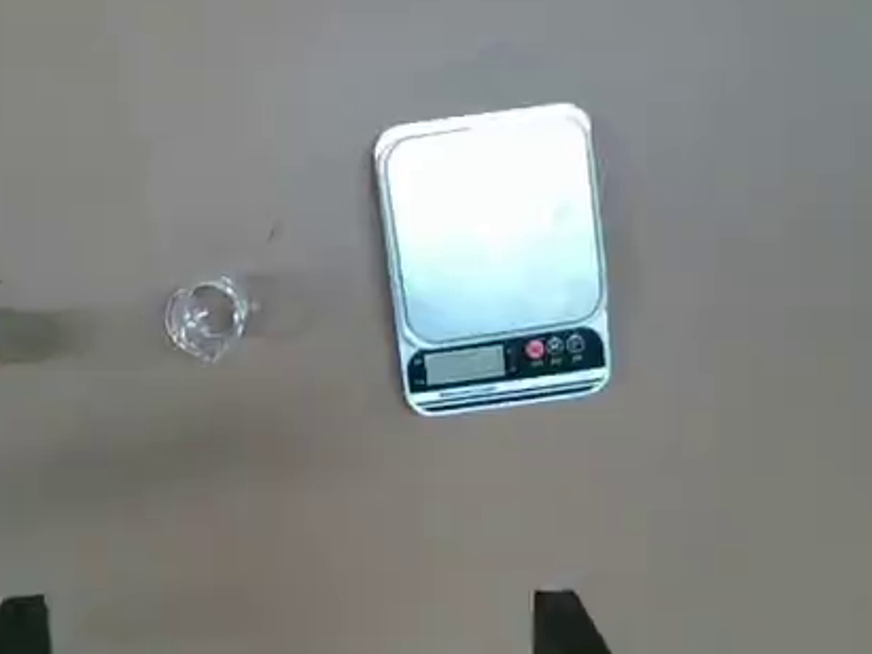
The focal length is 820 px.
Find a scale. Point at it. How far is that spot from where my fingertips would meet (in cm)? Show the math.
Where the fingertips would meet: pixel (299, 597), depth ~ 15.6 cm
Scale: pixel (484, 194), depth ~ 54.6 cm
Ahead = object depth - fingertip depth = 54.6 - 15.6 = 39.0 cm
Right of the fingertips ~ 10.2 cm
Down from the fingertips ~ -13.1 cm
Total distance = sqrt(ahead**2 + right**2 + down**2) = sqrt(39.0**2 + 10.2**2 + (-13.1)**2) = 42.4 cm
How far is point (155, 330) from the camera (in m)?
0.588
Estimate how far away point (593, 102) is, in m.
0.569
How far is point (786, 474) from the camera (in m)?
0.610
